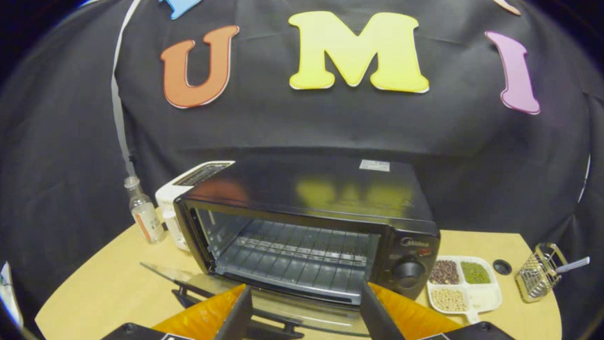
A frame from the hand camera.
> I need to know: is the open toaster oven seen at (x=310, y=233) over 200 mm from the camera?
Yes.
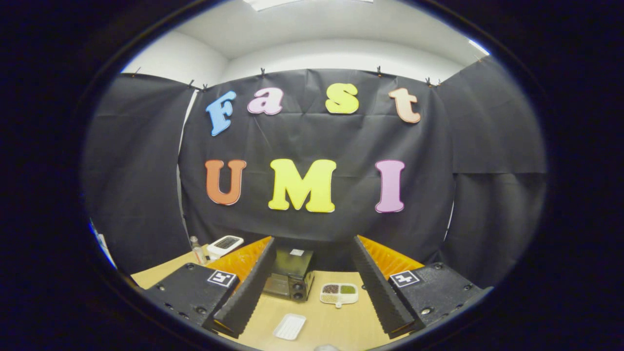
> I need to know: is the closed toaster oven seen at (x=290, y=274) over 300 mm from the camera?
Yes.
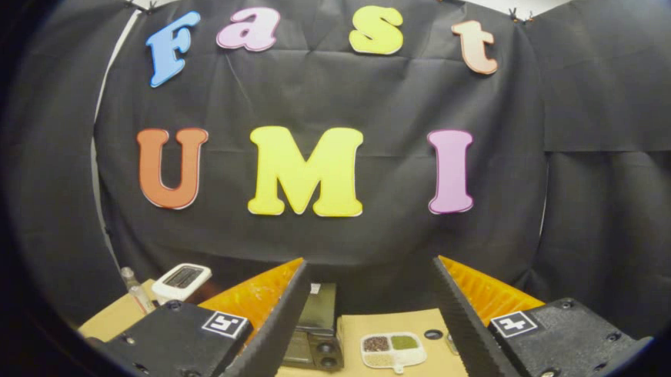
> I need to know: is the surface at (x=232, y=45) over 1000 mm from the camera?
No.
